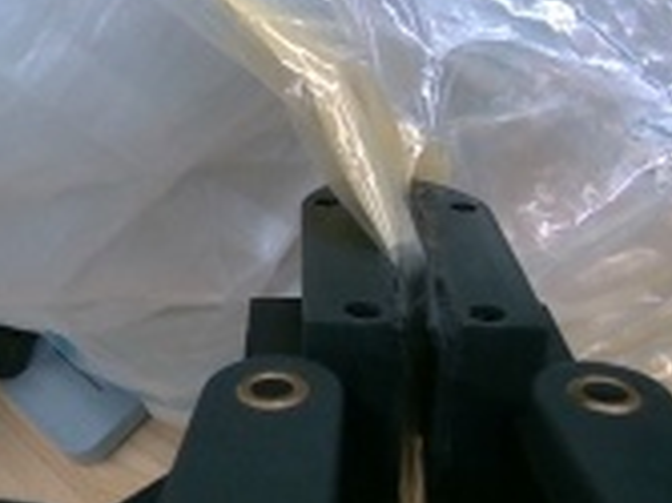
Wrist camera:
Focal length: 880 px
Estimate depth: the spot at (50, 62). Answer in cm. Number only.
16.5
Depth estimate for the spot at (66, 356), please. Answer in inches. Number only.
14.3
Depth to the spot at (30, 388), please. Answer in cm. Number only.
35.9
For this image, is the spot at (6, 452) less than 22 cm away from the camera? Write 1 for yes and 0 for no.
0
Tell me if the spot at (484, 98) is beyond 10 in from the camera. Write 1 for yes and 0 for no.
0
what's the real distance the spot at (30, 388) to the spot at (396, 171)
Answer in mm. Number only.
285
